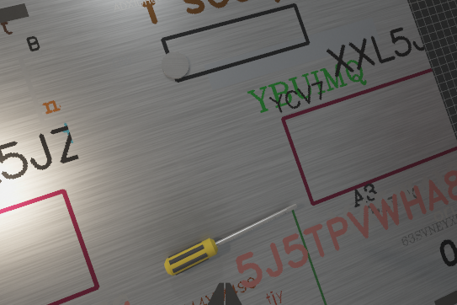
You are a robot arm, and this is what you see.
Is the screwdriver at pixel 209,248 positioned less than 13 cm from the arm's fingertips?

yes

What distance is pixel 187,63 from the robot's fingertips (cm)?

Something like 19.7 cm.

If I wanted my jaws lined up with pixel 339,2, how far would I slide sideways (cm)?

Around 11.5 cm right.

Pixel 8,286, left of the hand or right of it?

I'm going with left.

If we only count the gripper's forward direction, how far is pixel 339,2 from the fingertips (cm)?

Estimated 17.5 cm.

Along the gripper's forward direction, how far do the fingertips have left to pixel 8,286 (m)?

0.089 m.

